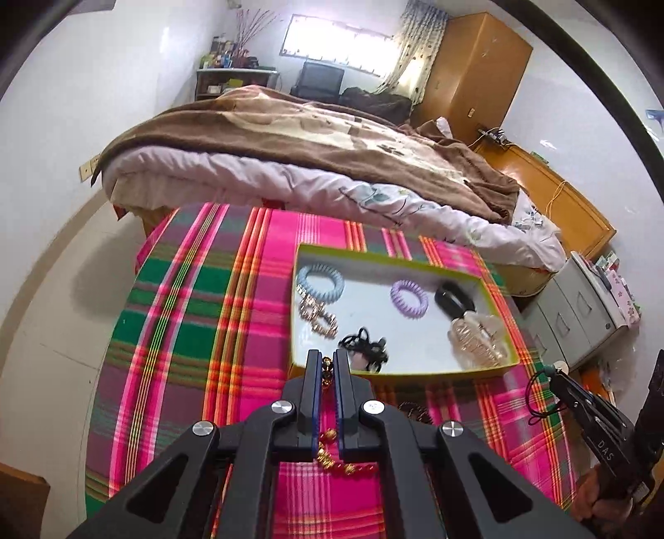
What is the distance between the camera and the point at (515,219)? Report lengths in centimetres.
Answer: Approximately 99.5 cm.
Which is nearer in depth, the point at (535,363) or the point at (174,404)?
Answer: The point at (174,404) is nearer.
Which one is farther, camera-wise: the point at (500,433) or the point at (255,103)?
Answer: The point at (255,103), it's more distant.
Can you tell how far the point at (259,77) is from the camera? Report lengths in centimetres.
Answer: I'd say 169.3 cm.
